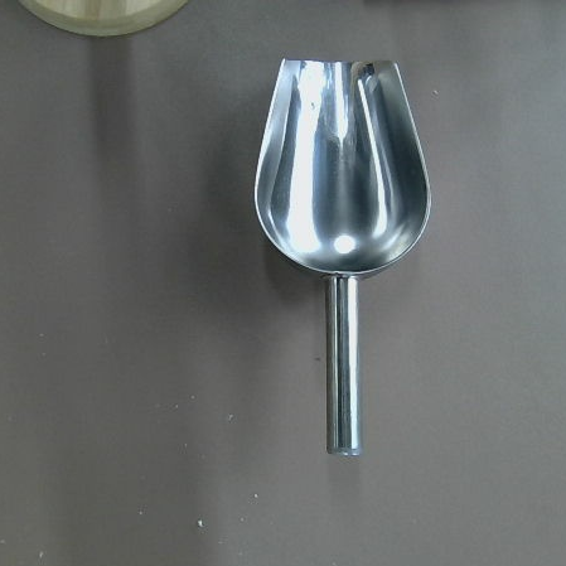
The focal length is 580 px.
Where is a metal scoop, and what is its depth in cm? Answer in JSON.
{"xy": [344, 189], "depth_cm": 34.1}
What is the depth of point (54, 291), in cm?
36.3
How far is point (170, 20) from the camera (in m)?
0.376
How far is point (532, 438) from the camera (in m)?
0.352
